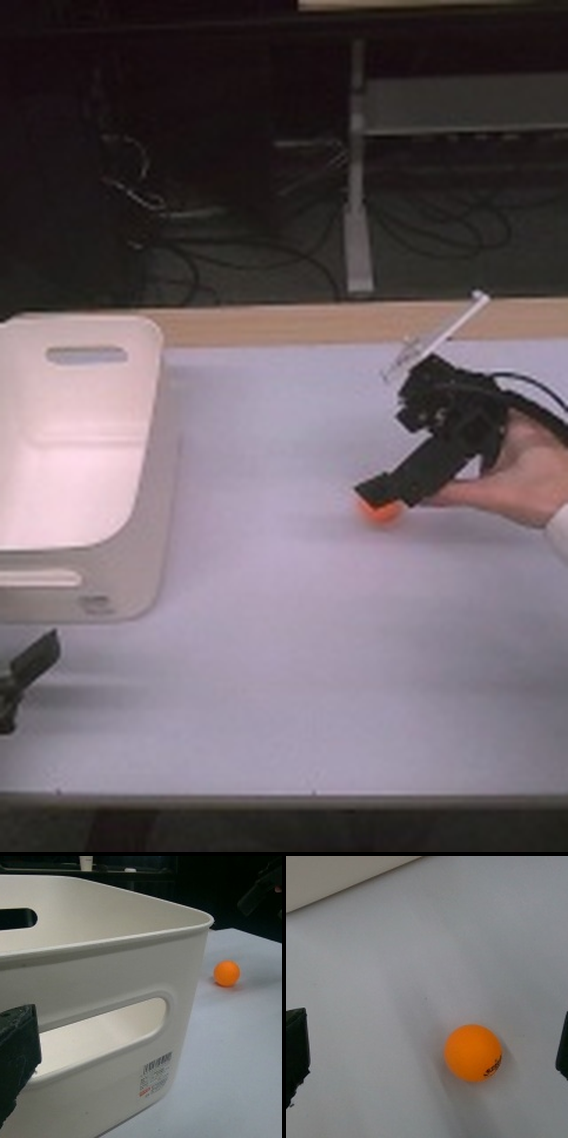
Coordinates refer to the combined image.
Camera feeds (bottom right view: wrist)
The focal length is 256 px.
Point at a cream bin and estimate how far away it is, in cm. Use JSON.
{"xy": [304, 878], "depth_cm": 23.8}
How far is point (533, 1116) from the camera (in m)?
0.180
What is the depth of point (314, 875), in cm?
24.0
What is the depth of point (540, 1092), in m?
0.185
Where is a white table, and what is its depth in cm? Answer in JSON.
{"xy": [405, 962], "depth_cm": 24.0}
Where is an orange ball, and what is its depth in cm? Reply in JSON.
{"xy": [473, 1052], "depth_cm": 16.7}
